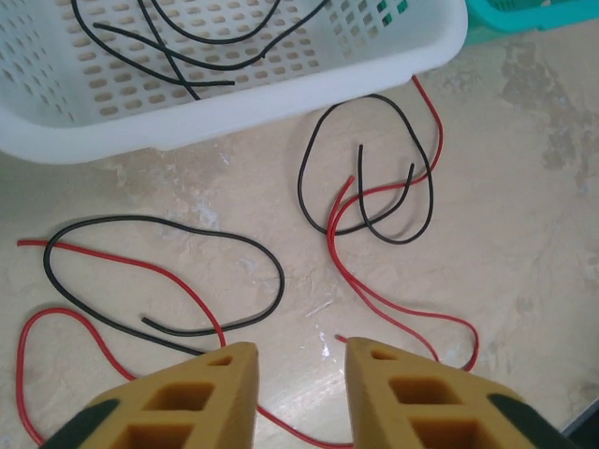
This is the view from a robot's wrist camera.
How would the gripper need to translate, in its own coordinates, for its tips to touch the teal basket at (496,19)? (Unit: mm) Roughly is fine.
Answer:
It needs 126mm right, 87mm up and 196mm forward.
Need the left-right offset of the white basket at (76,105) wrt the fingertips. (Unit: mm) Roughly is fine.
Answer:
138mm left.
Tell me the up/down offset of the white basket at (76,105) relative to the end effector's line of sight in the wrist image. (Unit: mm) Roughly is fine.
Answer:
Go 39mm up.
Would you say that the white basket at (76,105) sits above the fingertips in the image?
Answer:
Yes.
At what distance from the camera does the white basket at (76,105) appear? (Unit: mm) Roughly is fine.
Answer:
The camera is 224mm from the white basket at (76,105).
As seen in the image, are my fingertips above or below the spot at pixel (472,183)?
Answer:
In the image, the fingertips are below the spot at pixel (472,183).
